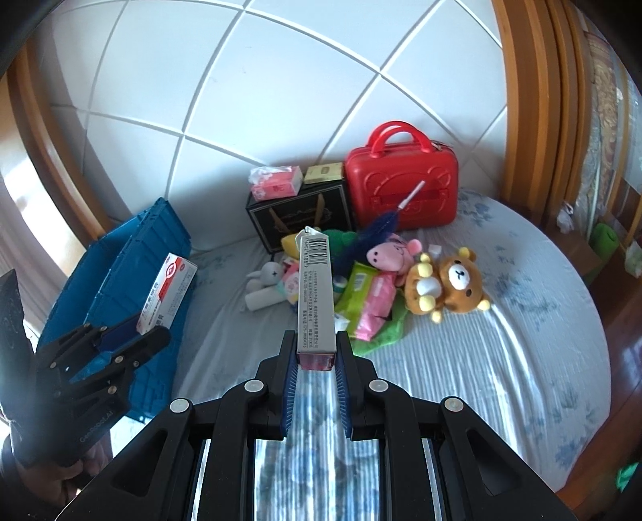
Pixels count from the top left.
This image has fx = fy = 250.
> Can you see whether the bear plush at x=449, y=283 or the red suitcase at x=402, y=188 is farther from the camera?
red suitcase
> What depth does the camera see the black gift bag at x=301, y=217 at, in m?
0.670
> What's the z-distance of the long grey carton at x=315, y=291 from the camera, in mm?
120
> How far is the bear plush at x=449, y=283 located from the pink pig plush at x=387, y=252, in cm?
13.8
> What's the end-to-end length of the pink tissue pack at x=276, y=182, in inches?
5.4
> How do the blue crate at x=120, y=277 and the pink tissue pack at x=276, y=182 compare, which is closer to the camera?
blue crate
